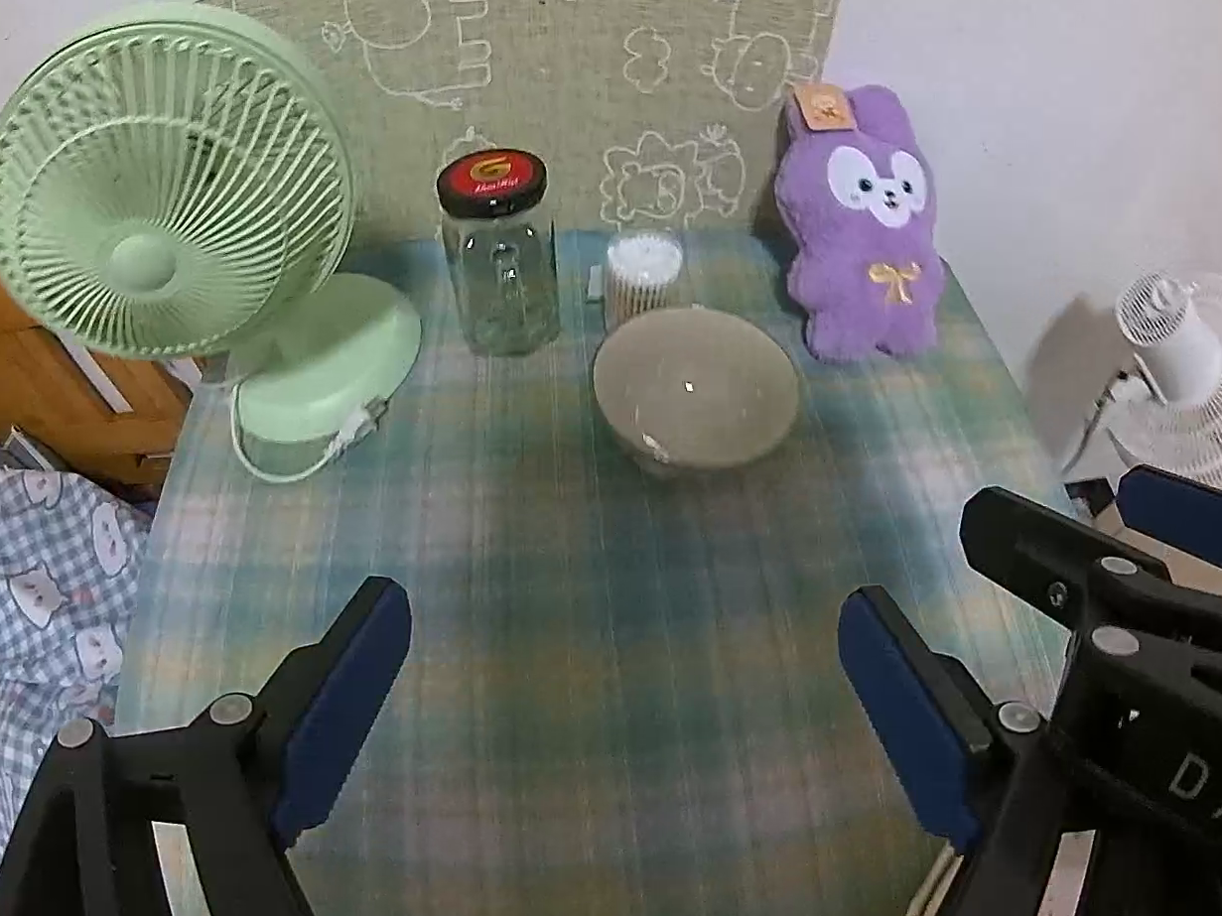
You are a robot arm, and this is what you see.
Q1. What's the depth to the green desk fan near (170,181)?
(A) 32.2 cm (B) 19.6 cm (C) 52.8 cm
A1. (B)

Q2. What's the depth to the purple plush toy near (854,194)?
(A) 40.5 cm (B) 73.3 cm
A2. (A)

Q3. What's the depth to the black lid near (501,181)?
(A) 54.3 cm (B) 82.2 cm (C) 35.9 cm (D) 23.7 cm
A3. (C)

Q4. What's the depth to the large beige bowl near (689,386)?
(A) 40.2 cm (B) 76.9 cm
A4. (A)

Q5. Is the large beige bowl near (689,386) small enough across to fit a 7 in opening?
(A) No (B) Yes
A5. (B)

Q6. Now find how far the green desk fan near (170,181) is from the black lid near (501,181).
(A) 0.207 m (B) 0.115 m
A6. (A)

